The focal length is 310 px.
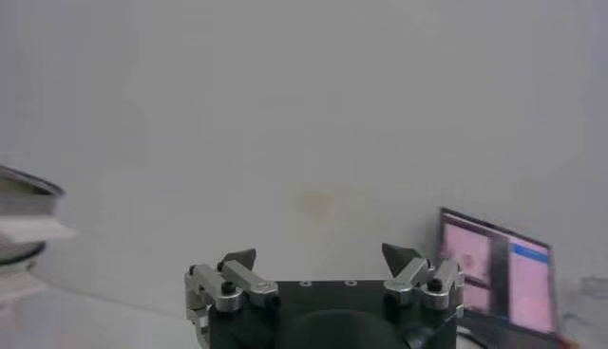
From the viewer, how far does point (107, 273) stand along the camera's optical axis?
2.087 ft

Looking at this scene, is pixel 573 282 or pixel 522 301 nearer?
pixel 522 301

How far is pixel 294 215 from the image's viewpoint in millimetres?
724

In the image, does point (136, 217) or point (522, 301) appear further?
point (522, 301)

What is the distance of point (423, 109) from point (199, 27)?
1.880 feet

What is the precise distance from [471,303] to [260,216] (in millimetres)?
525

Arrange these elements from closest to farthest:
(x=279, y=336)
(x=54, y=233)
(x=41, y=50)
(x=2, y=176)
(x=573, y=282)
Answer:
1. (x=279, y=336)
2. (x=54, y=233)
3. (x=2, y=176)
4. (x=41, y=50)
5. (x=573, y=282)

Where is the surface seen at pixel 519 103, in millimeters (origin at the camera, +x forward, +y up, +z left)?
(852, 210, -585)

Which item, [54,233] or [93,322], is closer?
[54,233]

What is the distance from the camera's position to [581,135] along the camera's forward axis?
0.90 meters

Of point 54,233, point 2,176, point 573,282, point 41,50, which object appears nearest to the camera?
point 54,233

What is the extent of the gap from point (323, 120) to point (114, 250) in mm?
531

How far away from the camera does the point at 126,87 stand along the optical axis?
26.70 inches

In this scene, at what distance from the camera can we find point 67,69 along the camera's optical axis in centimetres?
66.0

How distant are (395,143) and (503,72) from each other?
14.90 inches

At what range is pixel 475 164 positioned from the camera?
82.8 cm

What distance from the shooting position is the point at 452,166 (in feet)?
2.67

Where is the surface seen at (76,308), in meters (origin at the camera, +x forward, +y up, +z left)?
(0.562, -0.233, 0.418)

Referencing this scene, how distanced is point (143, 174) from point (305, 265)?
0.41 metres

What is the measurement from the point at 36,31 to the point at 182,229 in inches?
20.41

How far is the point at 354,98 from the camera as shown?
29.69 inches

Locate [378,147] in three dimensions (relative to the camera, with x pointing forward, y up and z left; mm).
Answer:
(768, 80, -177)

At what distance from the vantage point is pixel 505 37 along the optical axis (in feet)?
2.75
